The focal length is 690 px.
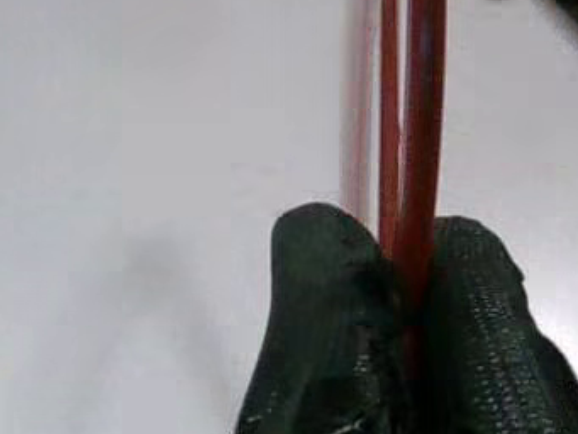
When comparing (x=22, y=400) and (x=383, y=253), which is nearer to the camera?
(x=383, y=253)

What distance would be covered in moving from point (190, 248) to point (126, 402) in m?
0.07

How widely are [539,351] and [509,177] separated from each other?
27.3 centimetres

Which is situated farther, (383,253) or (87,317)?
(87,317)

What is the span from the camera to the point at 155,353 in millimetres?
244

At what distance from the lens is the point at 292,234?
0.277 ft

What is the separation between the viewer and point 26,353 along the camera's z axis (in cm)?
24.5

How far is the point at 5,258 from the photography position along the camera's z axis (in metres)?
0.28

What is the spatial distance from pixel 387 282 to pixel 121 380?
18.0 cm

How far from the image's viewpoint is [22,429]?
8.75 inches

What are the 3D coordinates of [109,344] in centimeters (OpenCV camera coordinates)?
(-6.3, 4.4, 24.7)

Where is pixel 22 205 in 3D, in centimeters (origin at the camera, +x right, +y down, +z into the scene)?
(-11.4, -0.5, 30.3)

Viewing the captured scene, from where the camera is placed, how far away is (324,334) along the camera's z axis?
0.07 metres

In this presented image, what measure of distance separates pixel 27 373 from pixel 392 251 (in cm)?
19.1

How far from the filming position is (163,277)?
0.27m

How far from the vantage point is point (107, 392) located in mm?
233

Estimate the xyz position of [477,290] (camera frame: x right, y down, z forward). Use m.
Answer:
(0.020, 0.008, 0.073)

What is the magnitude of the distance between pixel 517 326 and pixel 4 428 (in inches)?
7.78

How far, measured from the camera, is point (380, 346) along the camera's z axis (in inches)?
2.60

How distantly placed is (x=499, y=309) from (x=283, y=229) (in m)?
0.03
